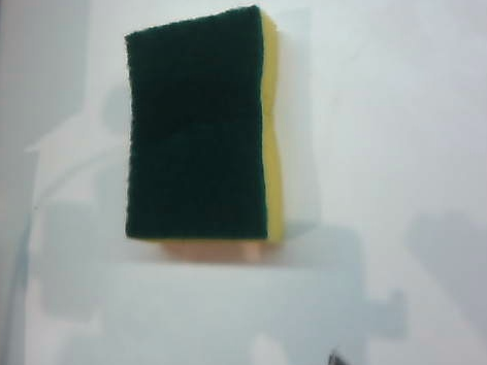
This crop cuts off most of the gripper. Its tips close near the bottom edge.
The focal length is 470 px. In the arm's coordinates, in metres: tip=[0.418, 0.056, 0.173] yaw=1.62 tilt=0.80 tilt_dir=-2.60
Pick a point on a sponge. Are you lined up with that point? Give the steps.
Sponge: pixel (203, 154)
Spot straight below the gripper: (307, 298)
Gap right in the picture ≈ -0.039 m
Gap up in the picture ≈ 0.064 m
Picture right, in the arm's axes = (cos(yaw), sin(yaw)) = (cos(1.62), sin(1.62)) = (-0.049, 0.999)
Picture up, in the arm's axes = (-sin(yaw), cos(yaw)) = (-0.999, -0.049)
Move = gap right × picture right + gap up × picture up = -0.039 × (-0.049, 0.999) + 0.064 × (-0.999, -0.049) = (-0.062, -0.042) m
New position = tip + move = (0.418, 0.056) + (-0.062, -0.042) = (0.356, 0.014) m
Length of the move = √((-0.062)² + (-0.042)²) = 0.075 m
Lined up (within 0.02 m)? 0.075 ≥ 0.02, so no
